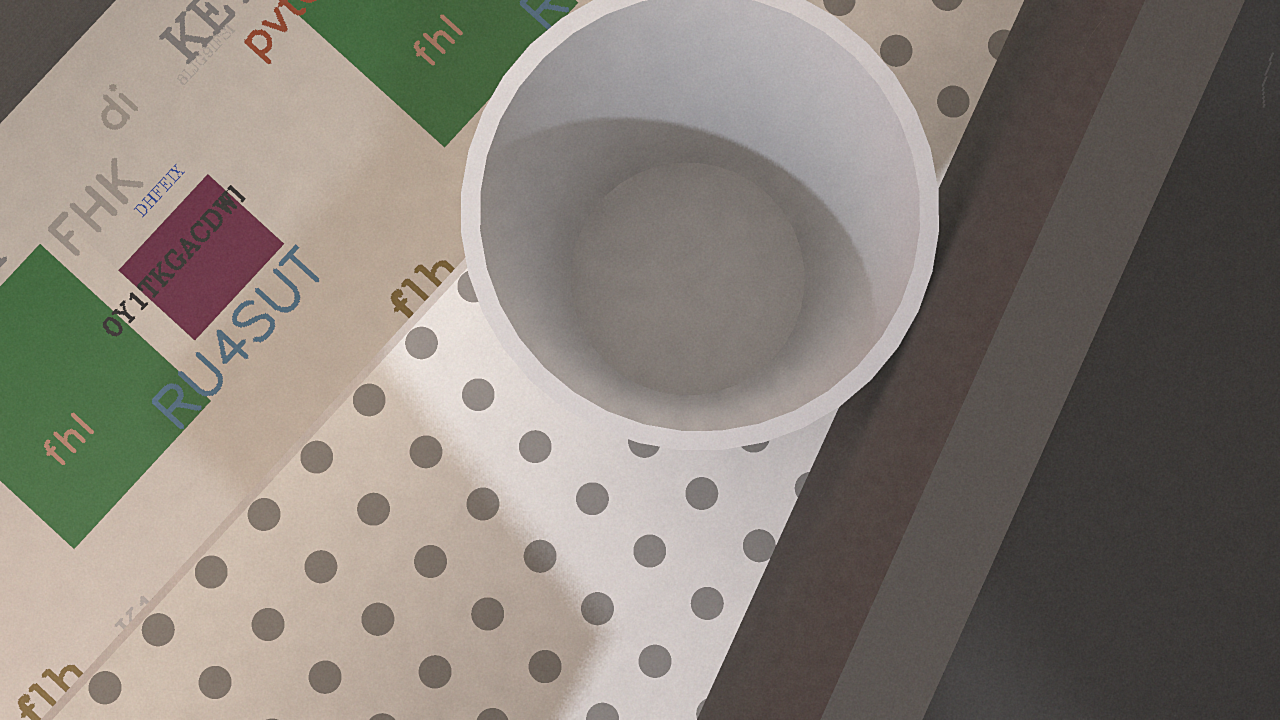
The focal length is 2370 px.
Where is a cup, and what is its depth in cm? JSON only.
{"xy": [699, 217], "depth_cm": 47.3}
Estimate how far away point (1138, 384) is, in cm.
47.1
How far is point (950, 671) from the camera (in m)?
0.467
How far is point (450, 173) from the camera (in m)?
1.118
